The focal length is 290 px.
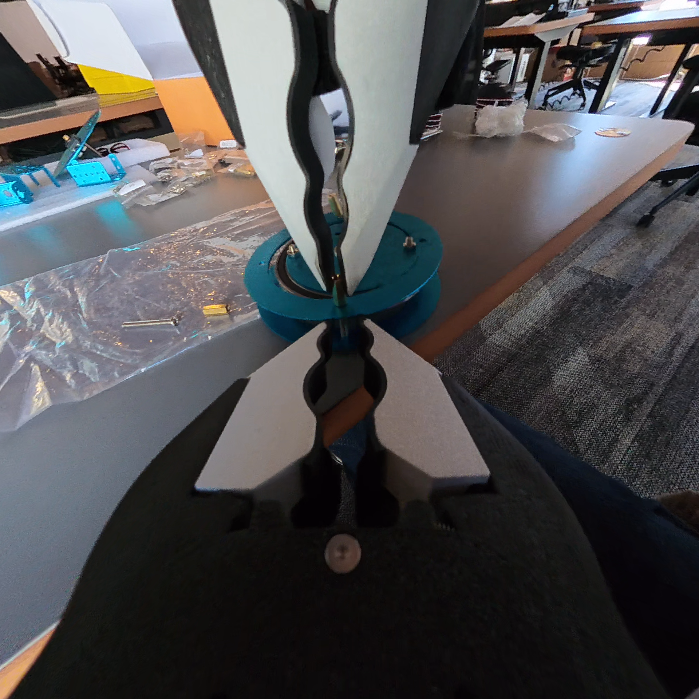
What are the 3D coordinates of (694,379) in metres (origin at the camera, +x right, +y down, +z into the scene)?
(1.113, 0.098, 0.945)

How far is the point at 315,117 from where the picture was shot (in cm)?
12.3

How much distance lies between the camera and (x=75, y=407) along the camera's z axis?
0.153 m

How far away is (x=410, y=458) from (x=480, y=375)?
42.29 inches

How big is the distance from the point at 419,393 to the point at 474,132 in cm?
46.4

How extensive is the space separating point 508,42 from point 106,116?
2420 millimetres

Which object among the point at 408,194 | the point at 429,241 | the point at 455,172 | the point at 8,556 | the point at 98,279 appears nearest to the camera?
the point at 8,556

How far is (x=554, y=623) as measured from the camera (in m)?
0.042

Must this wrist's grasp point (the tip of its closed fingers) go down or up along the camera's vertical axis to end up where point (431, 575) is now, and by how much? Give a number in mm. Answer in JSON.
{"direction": "down", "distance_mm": 51}

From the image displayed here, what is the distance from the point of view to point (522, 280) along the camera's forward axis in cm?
20.9

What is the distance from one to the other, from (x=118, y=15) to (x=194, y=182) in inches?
23.74

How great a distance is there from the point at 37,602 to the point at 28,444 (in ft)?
0.248

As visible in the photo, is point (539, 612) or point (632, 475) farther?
point (632, 475)

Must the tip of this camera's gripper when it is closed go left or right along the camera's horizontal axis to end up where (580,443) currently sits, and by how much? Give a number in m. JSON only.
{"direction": "right", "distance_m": 0.669}

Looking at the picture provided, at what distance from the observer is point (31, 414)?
0.152 meters

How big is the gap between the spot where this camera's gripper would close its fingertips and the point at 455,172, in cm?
26.7

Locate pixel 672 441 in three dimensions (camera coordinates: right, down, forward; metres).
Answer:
(0.914, 0.261, 0.829)

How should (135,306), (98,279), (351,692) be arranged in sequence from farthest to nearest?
(98,279), (135,306), (351,692)

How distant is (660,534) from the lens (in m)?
0.226

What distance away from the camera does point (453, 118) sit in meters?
0.462

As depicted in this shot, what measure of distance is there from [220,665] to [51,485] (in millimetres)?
143

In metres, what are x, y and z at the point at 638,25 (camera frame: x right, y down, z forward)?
(1.402, -1.573, 1.423)

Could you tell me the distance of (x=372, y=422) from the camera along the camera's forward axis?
81 mm

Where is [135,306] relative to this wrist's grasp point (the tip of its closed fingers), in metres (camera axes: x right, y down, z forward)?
(-0.152, -0.016, 0.055)

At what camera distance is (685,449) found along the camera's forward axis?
0.811m

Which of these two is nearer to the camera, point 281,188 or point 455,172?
point 281,188

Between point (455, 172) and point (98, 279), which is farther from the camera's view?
point (455, 172)
